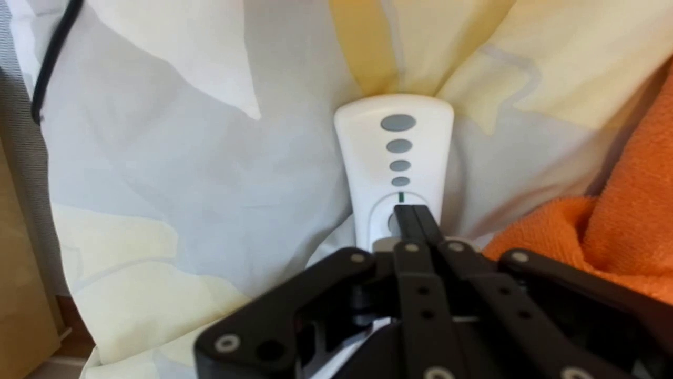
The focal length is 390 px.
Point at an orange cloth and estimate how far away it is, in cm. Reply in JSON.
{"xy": [603, 233], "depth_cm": 17.7}
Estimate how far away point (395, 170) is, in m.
0.19
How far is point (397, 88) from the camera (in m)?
0.20
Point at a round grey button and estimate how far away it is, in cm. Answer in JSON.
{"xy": [398, 122], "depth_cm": 17.8}
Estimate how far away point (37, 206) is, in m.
1.09
